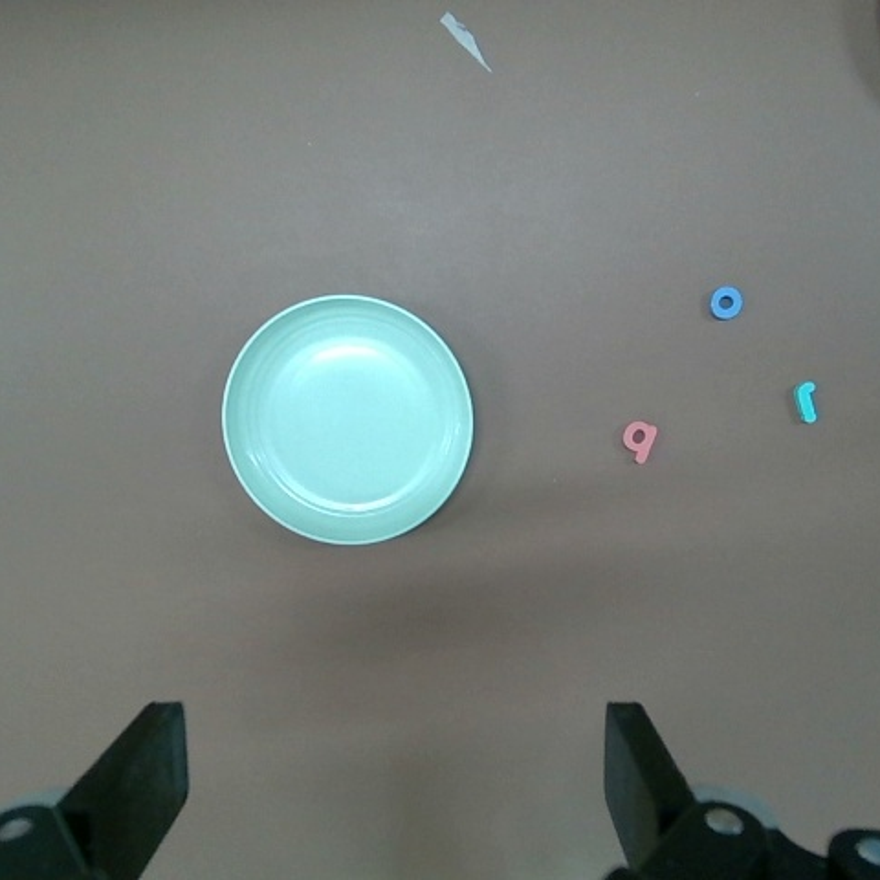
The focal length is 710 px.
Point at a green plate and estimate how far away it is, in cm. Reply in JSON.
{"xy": [349, 407], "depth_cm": 57.8}
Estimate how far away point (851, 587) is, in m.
0.600
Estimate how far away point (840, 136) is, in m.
0.546
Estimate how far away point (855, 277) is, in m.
0.562
